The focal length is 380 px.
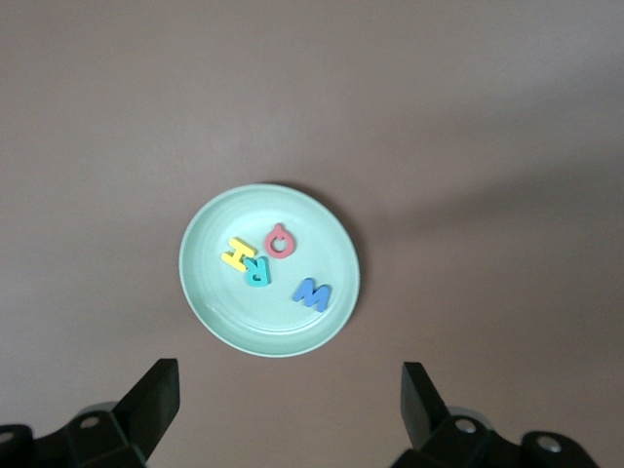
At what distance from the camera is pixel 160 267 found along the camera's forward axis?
45.9 centimetres

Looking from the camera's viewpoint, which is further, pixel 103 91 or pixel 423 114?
pixel 103 91

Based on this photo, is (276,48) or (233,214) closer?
(276,48)

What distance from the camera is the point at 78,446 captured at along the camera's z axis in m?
0.10

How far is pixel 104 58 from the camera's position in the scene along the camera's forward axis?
1.321 feet

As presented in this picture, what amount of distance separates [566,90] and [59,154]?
54.4 centimetres

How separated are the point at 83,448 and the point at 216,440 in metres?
0.49

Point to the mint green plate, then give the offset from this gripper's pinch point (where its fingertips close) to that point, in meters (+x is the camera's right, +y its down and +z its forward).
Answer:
(317, 229), offset (0.013, -0.071, 0.245)

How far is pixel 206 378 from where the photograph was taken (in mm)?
493

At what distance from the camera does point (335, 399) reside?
474mm

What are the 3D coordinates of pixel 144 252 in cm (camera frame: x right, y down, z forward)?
(-20.6, 1.7, 45.6)

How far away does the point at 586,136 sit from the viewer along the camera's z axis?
1.183ft

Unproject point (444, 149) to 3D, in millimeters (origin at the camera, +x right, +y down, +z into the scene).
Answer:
(130, -89, 381)

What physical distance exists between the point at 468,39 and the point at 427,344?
32.3 cm

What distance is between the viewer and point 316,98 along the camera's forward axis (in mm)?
385

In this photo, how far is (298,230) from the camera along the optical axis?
41.6 centimetres

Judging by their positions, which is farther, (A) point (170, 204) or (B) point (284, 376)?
(B) point (284, 376)

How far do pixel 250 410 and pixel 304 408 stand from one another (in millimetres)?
74
